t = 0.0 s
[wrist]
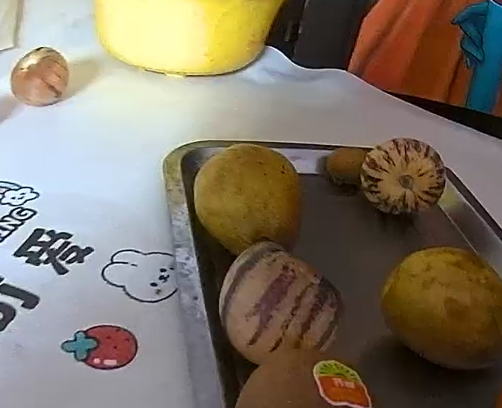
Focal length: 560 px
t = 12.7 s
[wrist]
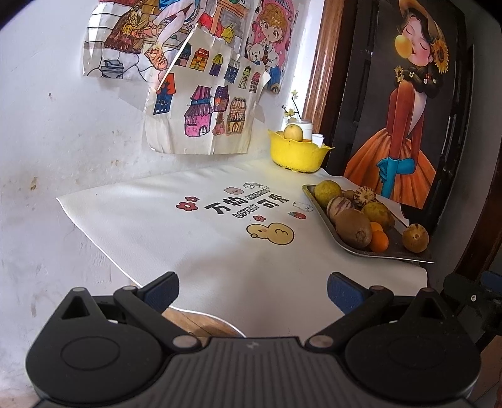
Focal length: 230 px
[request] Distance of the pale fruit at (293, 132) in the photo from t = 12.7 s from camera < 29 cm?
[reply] no
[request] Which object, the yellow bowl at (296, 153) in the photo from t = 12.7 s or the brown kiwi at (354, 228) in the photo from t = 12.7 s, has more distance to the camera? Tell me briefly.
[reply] The yellow bowl sits farther back.
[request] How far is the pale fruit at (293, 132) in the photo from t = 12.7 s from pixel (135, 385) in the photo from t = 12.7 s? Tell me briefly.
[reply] About 64.7 cm, straight-line.
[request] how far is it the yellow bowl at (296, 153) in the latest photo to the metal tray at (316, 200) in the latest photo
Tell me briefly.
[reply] Just about 24.9 cm.
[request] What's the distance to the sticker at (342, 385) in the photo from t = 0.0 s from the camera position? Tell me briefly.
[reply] Depth: 15.3 cm.
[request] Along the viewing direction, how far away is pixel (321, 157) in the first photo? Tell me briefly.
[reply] 38.5 cm.
